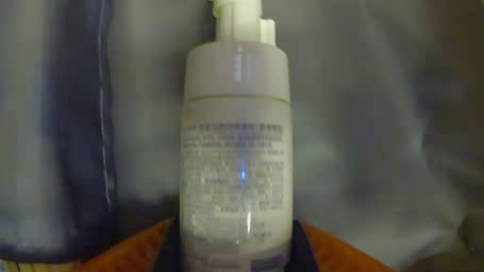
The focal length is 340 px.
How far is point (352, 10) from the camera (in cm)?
19.5
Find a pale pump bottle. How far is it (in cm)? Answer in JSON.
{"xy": [235, 108], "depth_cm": 11.4}
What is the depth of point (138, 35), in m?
0.170
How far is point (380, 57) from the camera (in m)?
0.185
